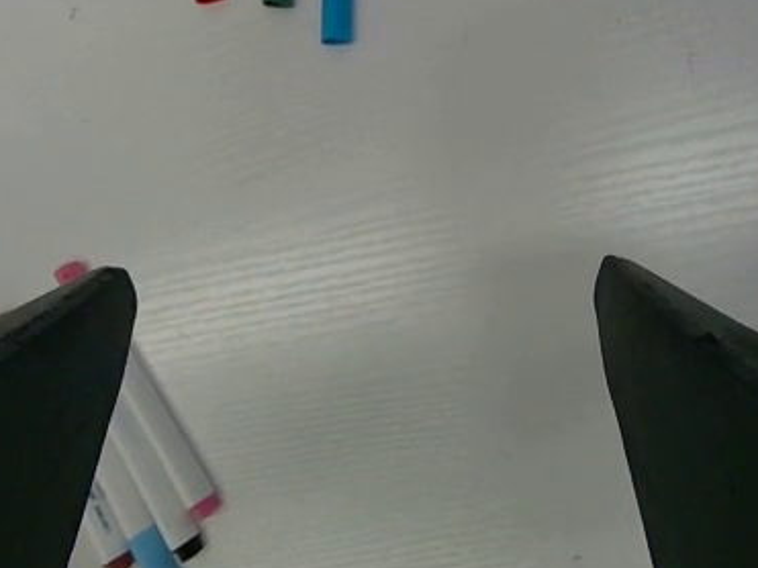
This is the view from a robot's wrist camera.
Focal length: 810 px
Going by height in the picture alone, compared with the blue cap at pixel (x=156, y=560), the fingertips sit higher.
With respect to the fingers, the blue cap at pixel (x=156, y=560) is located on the left.
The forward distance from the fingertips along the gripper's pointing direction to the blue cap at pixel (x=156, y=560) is 10 millimetres.
